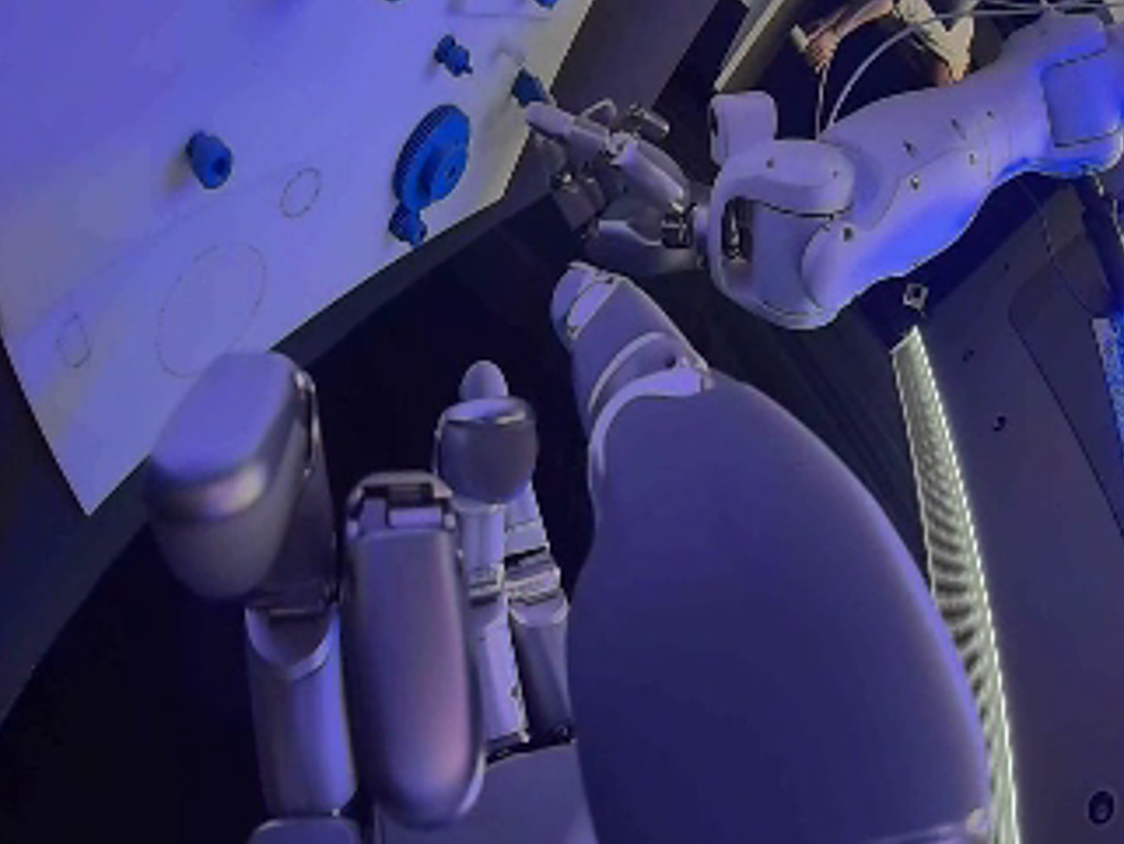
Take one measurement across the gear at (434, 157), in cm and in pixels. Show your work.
Real span: about 7.5 cm
Endpoints: (396, 235), (458, 110)
Apparent span = sqrt((458 - 396)^2 + (235 - 110)^2) = 140 px
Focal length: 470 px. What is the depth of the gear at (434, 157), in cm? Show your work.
Depth = focal length * real span / apparent span = 470 * 7.5 / 140 = 25.2 cm
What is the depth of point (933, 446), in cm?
226.8
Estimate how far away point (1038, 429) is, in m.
1.686
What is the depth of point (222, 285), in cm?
16.5
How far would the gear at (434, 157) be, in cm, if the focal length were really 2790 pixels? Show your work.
Depth = focal length * real span / apparent span = 2790 * 7.5 / 140 = 149.5 cm
